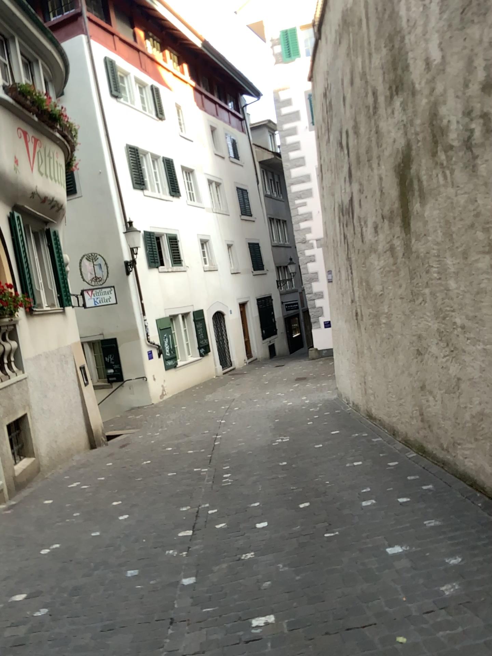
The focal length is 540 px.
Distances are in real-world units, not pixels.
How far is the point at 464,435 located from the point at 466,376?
50 cm

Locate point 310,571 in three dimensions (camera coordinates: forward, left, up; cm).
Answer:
(322, -39, -148)

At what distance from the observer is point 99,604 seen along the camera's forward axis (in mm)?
3273

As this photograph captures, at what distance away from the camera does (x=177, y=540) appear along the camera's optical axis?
4.24 metres

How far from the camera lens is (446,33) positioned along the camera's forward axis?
3631 millimetres

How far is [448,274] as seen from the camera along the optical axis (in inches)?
163

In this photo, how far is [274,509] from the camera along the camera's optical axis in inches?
180

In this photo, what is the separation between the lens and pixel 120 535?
459 cm

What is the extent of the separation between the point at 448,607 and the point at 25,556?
3300 millimetres

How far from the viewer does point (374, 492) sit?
4.53m

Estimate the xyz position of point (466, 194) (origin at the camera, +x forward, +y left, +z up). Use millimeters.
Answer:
(3580, -1460, 831)

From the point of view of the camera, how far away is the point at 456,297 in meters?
4.10

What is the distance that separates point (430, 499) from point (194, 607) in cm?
201

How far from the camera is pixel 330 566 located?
3.23 meters

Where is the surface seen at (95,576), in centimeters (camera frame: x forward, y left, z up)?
(373, 103, -175)
